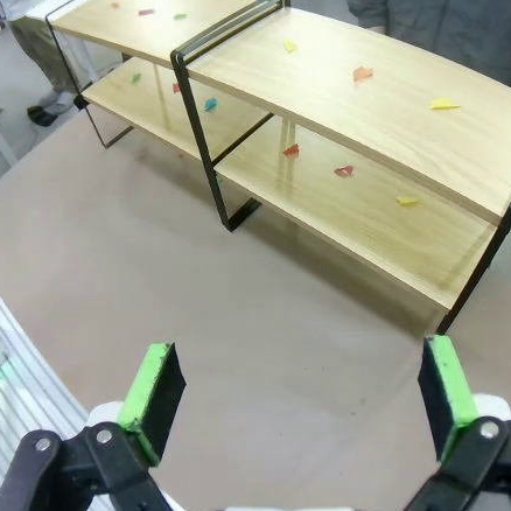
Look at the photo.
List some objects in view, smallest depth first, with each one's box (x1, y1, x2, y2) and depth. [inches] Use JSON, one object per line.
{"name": "yellow paper piece", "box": [430, 98, 460, 110], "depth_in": 16.0}
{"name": "orange paper piece", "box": [352, 66, 373, 83], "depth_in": 17.3}

